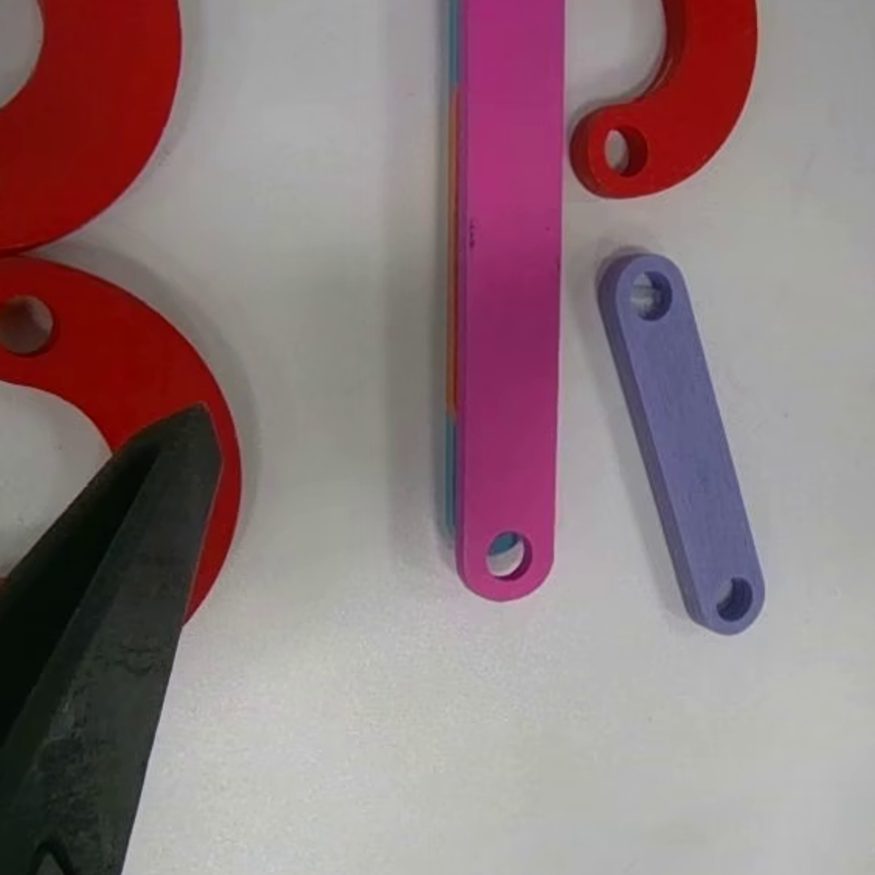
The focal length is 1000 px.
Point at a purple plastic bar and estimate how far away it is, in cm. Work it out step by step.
Position in the image: (650, 321)
Endpoints: (631, 255), (735, 633)
Apparent size = √((735 - 631)² + (633 - 255)²) = 392 px
Physical size ≈ 8.6 cm
Distance from the camera = focal length × physical size / apparent size = 1000 × 8.6 / 392 = 21.9 cm
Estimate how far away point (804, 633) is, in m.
0.24
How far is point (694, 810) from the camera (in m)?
0.24
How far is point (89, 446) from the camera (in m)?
0.17
